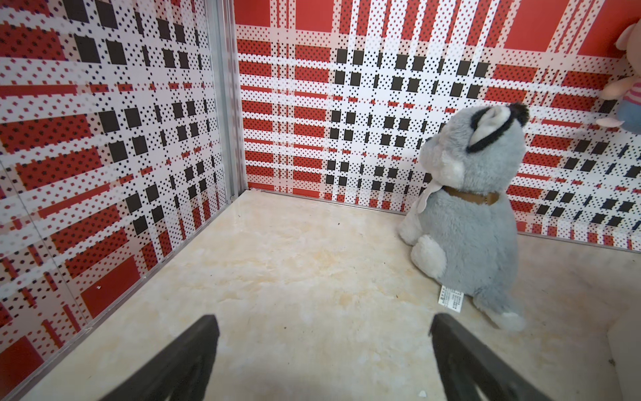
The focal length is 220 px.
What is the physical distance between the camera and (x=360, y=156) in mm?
512

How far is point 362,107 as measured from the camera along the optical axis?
46.4 centimetres

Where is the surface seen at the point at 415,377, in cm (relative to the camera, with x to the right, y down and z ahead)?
(8.8, 16.1, 21.6)

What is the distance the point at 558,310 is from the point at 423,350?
218 millimetres

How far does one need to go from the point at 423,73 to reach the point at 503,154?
0.783ft

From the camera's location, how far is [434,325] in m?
0.094

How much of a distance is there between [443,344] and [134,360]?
0.880 ft

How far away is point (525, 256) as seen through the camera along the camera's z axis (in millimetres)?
399

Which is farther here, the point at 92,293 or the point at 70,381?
the point at 92,293

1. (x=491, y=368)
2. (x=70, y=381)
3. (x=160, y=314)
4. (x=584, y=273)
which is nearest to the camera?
(x=491, y=368)

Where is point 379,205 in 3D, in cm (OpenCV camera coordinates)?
(13.8, 1.6, 55.5)

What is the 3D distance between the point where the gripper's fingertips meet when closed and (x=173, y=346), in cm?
5.4

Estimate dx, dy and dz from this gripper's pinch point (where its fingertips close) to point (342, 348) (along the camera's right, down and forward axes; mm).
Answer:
(20, 95, 139)

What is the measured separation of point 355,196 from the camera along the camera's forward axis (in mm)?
555

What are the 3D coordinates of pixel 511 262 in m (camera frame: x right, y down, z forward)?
(0.231, 0.074, 0.277)

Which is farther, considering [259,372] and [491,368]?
[259,372]

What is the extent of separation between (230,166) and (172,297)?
0.312 m

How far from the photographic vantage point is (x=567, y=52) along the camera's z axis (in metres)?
0.377

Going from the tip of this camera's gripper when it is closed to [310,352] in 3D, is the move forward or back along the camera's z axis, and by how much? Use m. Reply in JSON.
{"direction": "forward", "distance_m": 0.133}

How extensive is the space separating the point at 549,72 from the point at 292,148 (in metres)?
0.495

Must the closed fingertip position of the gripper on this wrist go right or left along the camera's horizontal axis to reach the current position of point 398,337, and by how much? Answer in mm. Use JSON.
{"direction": "right", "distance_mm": 82}

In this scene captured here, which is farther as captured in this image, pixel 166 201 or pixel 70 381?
pixel 166 201

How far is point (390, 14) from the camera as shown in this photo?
0.388m

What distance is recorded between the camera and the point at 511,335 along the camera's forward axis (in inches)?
10.38

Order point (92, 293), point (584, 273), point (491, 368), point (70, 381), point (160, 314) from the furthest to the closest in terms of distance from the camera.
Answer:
point (584, 273) > point (92, 293) > point (160, 314) > point (70, 381) > point (491, 368)

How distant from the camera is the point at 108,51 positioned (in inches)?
10.15

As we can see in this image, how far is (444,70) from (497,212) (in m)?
0.271
